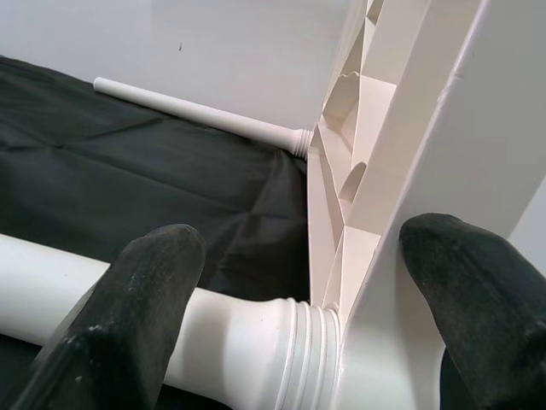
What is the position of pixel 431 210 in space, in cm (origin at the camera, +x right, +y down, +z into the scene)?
(4.4, 0.3, 9.5)

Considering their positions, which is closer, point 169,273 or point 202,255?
point 169,273

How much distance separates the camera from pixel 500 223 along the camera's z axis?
3.76 inches

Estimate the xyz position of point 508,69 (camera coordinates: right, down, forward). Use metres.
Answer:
(0.057, -0.032, 0.084)

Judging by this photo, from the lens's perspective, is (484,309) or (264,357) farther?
(264,357)

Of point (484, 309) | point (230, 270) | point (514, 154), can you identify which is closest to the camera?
point (484, 309)

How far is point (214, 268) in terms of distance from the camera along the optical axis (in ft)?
0.766

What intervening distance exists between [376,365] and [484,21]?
3.77 inches

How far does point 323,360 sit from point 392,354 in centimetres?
2.1

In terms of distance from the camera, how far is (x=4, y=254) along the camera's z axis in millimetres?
129

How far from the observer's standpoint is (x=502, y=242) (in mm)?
71

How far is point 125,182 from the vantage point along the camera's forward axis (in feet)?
1.087

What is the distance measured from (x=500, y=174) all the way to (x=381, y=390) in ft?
0.228

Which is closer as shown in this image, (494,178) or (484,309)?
(484,309)

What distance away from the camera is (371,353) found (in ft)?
0.343

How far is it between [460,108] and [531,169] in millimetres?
26

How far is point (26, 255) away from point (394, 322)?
0.134 m

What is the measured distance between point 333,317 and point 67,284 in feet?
0.307

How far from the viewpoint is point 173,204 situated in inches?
12.57

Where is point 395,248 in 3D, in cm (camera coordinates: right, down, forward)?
(3.5, 1.4, 10.0)

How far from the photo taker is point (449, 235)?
0.077 metres

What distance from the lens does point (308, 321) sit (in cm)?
11.5

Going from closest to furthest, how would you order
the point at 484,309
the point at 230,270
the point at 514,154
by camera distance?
the point at 484,309
the point at 514,154
the point at 230,270
